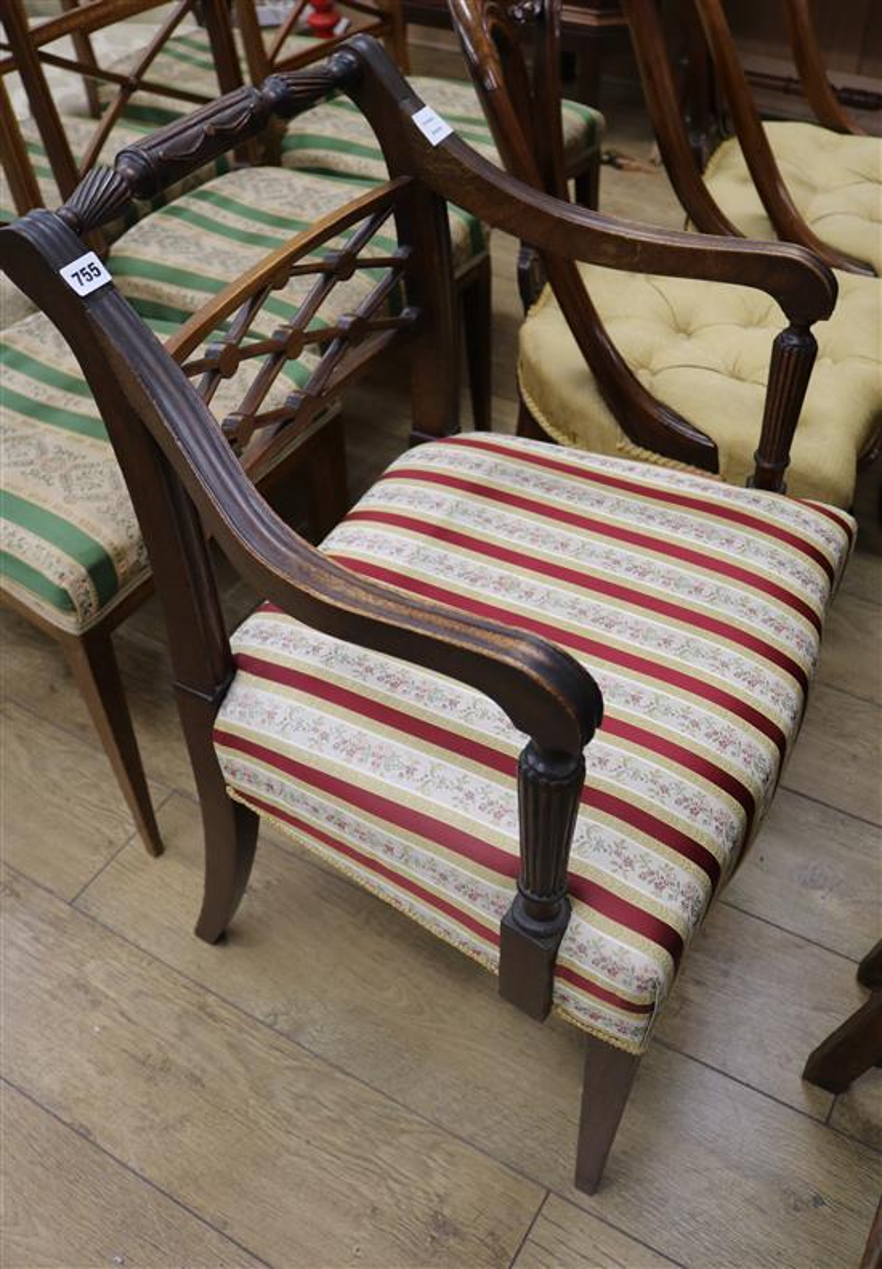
Tell me the distance from the camera to the seat cushion at <451, 753>. Give it in meters. A rough figure will do. -> The depth of the seat cushion at <451, 753> is 1.4 metres.
Relative to the camera, is the chair foot at <113, 724> nearer than the curved chair arm at <623, 254>? True or false? -> false
Report the depth difference of point <50, 764> with respect to the tapered front leg at <602, 1107>. Give it in meters. A rough figure will do. -> Along the optical axis, point <50, 764> is offset behind the tapered front leg at <602, 1107> by 0.5 metres.
What's the camera's distance to point <244, 969> in meters? A rough figure will do. -> By my estimate, point <244, 969> is 1.8 metres from the camera.
Of point <643, 894> and point <69, 884>, which is a longer way from the camera? -> Comparing how far point <643, 894> and point <69, 884> are from the camera, the farther is point <69, 884>.
Now find how far the chair foot at <113, 724> is from the curved chair arm at <623, 254>. Give it in meters. A rough figure will do. -> The 3D distance between the curved chair arm at <623, 254> and the chair foot at <113, 724> comes to 0.7 metres.
distance the seat cushion at <451, 753> and the tapered front leg at <602, 1107>
Give it in meters. A rough figure will do. -> The tapered front leg at <602, 1107> lies at a distance from the seat cushion at <451, 753> of about 0.4 metres.
What is the distance between point <50, 764> and point <244, 969>, measured point to point in meters? A rough figure will do. -> Point <244, 969> lies at a distance from point <50, 764> of about 0.4 metres.
